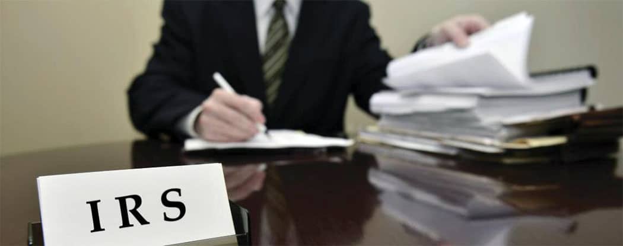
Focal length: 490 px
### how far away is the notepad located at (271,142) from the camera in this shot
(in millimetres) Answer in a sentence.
In camera coordinates, the notepad located at (271,142) has a depth of 745 mm.

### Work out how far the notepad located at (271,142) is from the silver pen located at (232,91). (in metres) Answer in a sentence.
Going straight from the notepad located at (271,142) to the silver pen located at (232,91) covers 0.098 m.

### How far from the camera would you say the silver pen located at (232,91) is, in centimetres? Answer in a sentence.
Measured from the camera, the silver pen located at (232,91) is 75.1 cm away.

